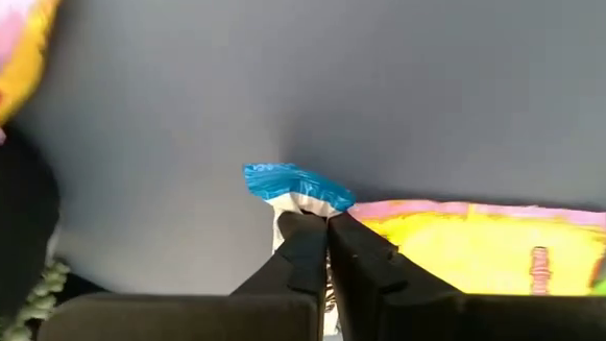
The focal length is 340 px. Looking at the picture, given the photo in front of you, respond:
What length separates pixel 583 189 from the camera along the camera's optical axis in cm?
9.2

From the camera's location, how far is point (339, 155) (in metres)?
0.106

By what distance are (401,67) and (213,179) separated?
7.4 cm

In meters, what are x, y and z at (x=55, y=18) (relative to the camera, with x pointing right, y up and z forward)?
(-0.081, 0.050, 0.108)

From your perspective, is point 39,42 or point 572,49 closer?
point 572,49

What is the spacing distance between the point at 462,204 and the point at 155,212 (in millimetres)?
117

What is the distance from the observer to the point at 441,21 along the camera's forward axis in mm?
81

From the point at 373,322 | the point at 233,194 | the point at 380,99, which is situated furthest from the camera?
the point at 233,194

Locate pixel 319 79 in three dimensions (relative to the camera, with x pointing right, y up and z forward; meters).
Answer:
(0.005, 0.026, 0.095)

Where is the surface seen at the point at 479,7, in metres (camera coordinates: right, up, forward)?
(0.041, 0.037, 0.078)

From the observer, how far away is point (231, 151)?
11.4 cm

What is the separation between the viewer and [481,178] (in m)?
0.099

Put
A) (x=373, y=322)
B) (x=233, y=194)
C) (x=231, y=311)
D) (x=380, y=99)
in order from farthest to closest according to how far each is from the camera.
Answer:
(x=233, y=194) > (x=380, y=99) > (x=373, y=322) > (x=231, y=311)

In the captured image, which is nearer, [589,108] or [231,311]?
[231,311]

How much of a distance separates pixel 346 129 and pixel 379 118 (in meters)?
0.010

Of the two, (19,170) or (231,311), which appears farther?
(19,170)

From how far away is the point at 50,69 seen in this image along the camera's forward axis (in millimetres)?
118

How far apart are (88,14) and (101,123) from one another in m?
0.038

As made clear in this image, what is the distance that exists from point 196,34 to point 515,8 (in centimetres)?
8.3

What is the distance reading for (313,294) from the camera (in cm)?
5.8

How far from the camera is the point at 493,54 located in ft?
0.266

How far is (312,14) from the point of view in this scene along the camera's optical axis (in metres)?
0.088
